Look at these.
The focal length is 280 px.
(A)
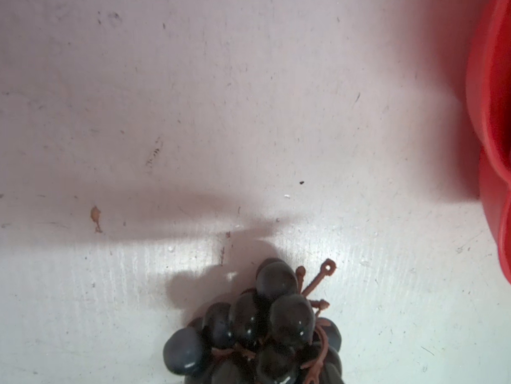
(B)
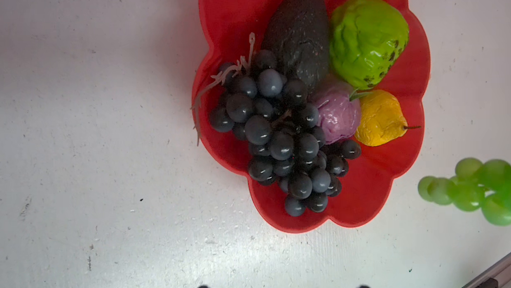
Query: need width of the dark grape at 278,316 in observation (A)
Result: About 17 millimeters
